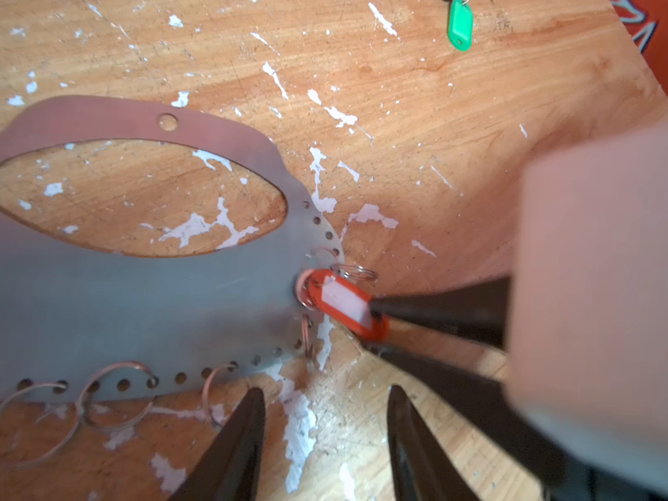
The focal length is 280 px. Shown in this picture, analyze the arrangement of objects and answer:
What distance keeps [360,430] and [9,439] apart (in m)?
0.131

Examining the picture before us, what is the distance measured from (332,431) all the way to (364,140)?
0.148 m

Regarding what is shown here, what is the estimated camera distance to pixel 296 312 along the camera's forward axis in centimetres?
13.6

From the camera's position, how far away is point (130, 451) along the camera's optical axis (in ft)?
0.338

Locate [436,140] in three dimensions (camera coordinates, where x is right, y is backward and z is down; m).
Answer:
(0.070, -0.195, -0.071)

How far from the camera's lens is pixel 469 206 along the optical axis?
19.4cm

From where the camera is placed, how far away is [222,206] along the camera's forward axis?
0.436 ft

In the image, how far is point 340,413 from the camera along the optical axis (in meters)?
0.134

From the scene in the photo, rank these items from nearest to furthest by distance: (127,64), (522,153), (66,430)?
(66,430) < (127,64) < (522,153)

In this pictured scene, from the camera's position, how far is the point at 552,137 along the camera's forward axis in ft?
0.816

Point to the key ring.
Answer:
(136, 364)

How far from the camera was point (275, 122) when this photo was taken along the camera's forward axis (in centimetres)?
15.2

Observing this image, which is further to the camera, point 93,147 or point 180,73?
point 180,73

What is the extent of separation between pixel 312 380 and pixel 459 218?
132 mm

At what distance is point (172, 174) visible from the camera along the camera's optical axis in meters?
0.127

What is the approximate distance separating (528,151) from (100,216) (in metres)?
0.288

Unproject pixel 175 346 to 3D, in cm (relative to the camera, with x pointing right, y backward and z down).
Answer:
(-6.6, -11.4, 3.7)

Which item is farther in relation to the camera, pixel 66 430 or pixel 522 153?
pixel 522 153
